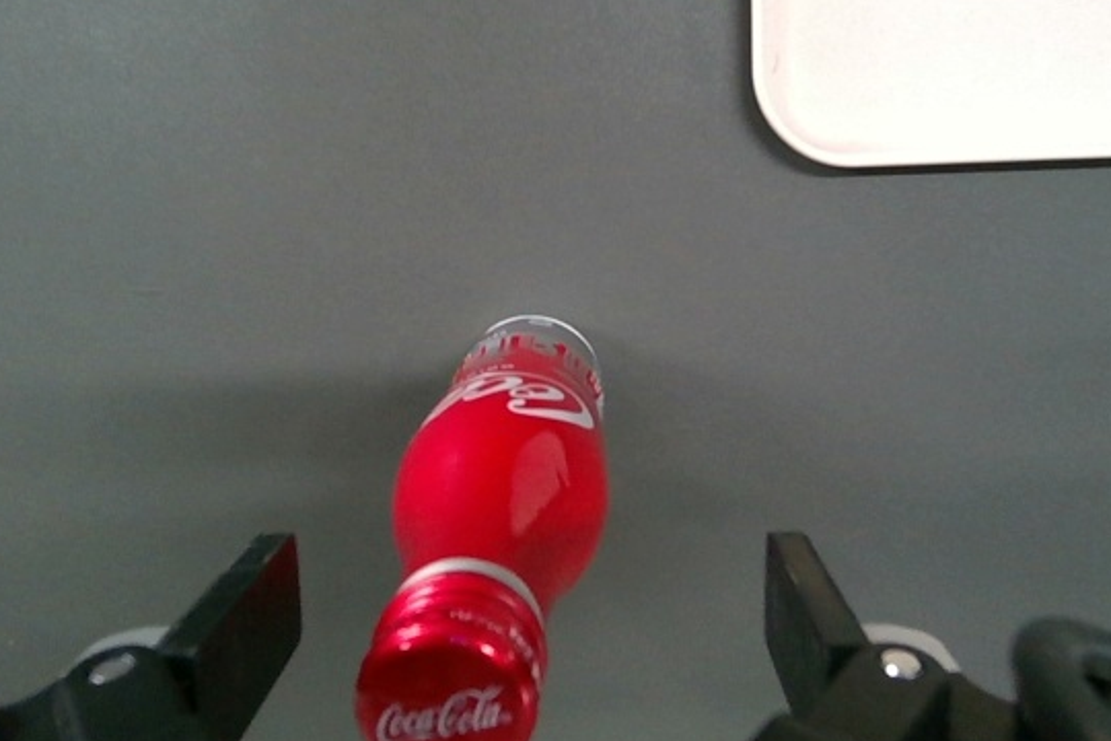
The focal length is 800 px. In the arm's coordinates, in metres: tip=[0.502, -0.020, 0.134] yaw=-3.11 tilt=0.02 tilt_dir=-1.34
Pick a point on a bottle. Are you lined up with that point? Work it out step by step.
Bottle: at (503, 490)
Going straight down, the gripper lands at: (523, 546)
Gap right in the picture ~ -0.004 m
Gap up in the picture ~ 0.010 m
Picture right, in the arm's axes = (cos(yaw), sin(yaw)) = (cos(-3.11), sin(-3.11)) = (-1.000, -0.032)
Picture up, in the arm's axes = (-sin(yaw), cos(yaw)) = (0.032, -1.000)
Move = gap right * picture right + gap up * picture up = -0.004 * (-1.000, -0.032) + 0.010 * (0.032, -1.000) = (0.004, -0.010) m
New position = tip + move = (0.502, -0.020) + (0.004, -0.010) = (0.506, -0.030) m
Length of the move = sqrt(0.004**2 + (-0.010)**2) = 0.011 m
Lined up (within 0.02 m)? 0.011 < 0.02, so yes
